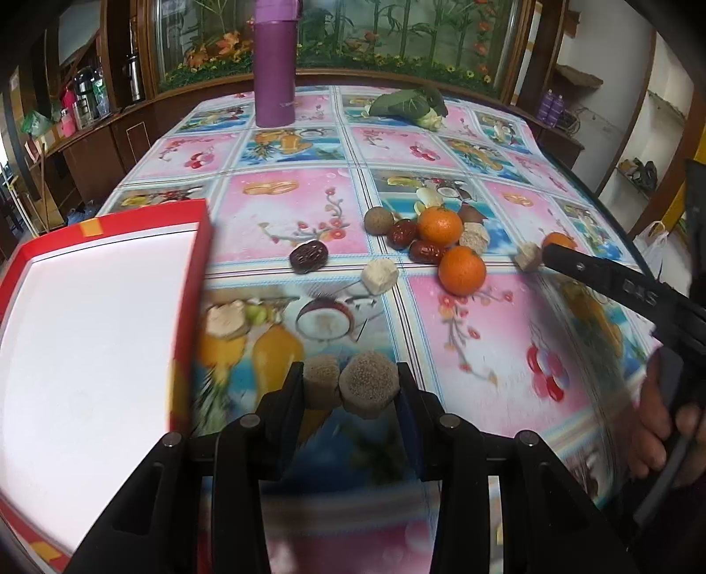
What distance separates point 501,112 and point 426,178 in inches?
18.10

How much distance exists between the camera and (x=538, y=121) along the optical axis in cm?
96.4

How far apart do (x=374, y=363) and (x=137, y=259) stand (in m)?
0.192

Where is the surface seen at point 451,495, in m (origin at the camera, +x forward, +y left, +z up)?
(0.048, -0.024, -0.046)

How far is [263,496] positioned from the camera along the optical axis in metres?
0.099

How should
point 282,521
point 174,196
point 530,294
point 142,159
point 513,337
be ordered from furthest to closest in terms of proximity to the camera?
point 142,159
point 174,196
point 530,294
point 513,337
point 282,521

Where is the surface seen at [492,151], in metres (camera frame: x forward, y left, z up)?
(0.377, -0.247, 0.256)

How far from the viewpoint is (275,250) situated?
0.191 metres

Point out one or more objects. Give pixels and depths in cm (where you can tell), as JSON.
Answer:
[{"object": "purple flask", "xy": [275, 66]}, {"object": "brown round fruit", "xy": [378, 221], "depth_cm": 19.5}, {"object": "red box", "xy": [197, 283], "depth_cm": 15.4}, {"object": "leafy green vegetable", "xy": [406, 104], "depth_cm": 36.9}]

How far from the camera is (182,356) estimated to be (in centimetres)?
11.8

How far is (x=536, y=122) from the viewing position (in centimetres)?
95.9

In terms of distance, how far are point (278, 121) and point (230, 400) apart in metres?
0.383

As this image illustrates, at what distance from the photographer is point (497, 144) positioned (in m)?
0.415

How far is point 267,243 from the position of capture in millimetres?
195

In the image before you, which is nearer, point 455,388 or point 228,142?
point 455,388

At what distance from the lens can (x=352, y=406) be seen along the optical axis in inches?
4.02

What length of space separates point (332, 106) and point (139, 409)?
51.4 cm

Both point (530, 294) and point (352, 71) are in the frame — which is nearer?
point (530, 294)
